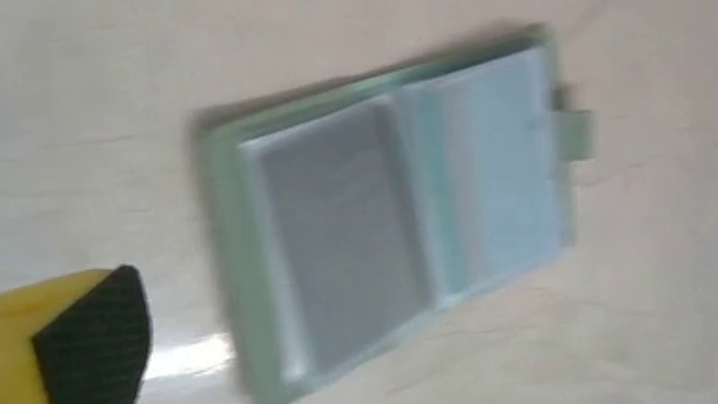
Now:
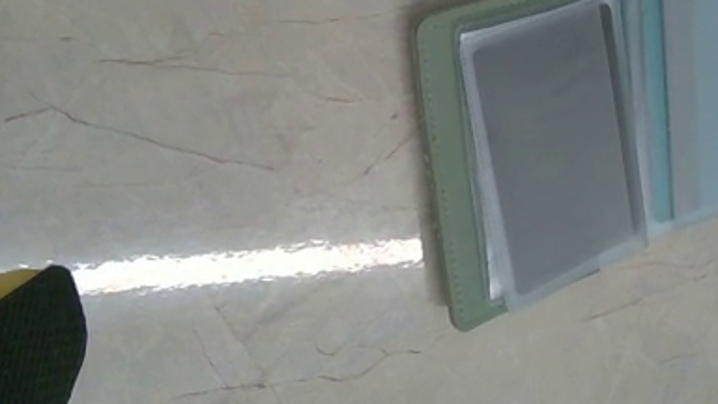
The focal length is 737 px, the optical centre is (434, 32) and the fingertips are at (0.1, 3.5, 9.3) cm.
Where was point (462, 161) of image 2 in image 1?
[254, 257]
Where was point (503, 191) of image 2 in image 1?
[299, 282]
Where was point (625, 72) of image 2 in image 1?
[407, 162]
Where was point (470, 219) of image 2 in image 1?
[265, 311]
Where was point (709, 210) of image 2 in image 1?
[497, 278]
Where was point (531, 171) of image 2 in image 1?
[323, 260]
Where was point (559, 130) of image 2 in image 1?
[347, 220]
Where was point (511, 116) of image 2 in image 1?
[300, 212]
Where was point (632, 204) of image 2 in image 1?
[422, 281]
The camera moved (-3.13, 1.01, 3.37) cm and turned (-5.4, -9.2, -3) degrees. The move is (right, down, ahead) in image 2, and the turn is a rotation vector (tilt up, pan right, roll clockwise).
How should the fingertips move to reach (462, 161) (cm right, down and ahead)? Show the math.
In image 1: (254, 257)
Lens distortion: small
Corrected for the turn = (254, 257) rotated by (5.4, 9.2, 3) degrees = (369, 172)
Shift in x = 369 - 462 = -93 px
Pixels from centre = 369 - 434 = -65 px
Depth = (focal length * move right - pixels from centre * move ahead) / shift = (737 * (-3.13) - (-65) * 3.37) / (-93) = (-2306.81 - (-219.05)) / (-93) = -2087.76 / (-93) = 22.4 cm
Right of the camera = (x - centre x) * depth / focal length = (462 - 434) * 22.4 / 737 = 0.9 cm
Down from the camera = (y - centre y) * depth / focal length = (161 - 32) * 22.4 / 737 = 3.9 cm
From the fingertips = (right, down, depth) - fingertips = (0.9, 3.9, 22.4) - (0.1, 3.5, 9.3) = (0.8, 0.4, 13.1) cm
Between the fingers? no
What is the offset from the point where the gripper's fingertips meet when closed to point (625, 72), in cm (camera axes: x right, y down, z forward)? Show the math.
In image 1: (407, 162)
Lens distortion: small
Corrected for the turn = (407, 162) rotated by (5.4, 9.2, 3) degrees = (521, 93)
Shift in x = 521 - 625 = -104 px
Pixels from centre = 521 - 434 = 87 px
Depth = (focal length * move right - pixels from centre * move ahead) / shift = (737 * (-3.13) - 87 * 3.37) / (-104) = (-2306.81 - 293.19) / (-104) = -2600 / (-104) = 25.0 cm
Right of the camera = (x - centre x) * depth / focal length = (625 - 434) * 25.0 / 737 = 6.5 cm
Down from the camera = (y - centre y) * depth / focal length = (72 - 32) * 25.0 / 737 = 1.4 cm
From the fingertips = (right, down, depth) - fingertips = (6.5, 1.4, 25.0) - (0.1, 3.5, 9.3) = (6.4, -2.1, 15.7) cm
Between the fingers? no
